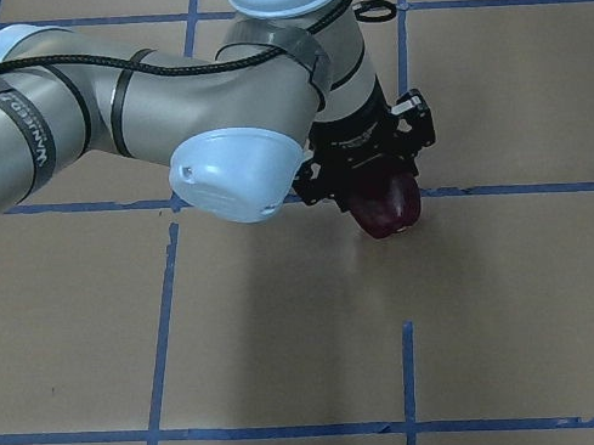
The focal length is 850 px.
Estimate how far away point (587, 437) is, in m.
0.77
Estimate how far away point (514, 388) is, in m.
0.80
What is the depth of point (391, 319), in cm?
83.0
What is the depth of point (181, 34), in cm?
98.5
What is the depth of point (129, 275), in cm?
86.7
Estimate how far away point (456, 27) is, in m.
0.97
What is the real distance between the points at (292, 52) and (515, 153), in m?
0.41
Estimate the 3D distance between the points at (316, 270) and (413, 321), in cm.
11.3
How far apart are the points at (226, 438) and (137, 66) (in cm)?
39.5
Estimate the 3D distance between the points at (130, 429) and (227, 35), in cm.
42.4
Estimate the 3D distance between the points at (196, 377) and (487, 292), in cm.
29.4
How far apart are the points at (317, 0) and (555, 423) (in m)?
0.45
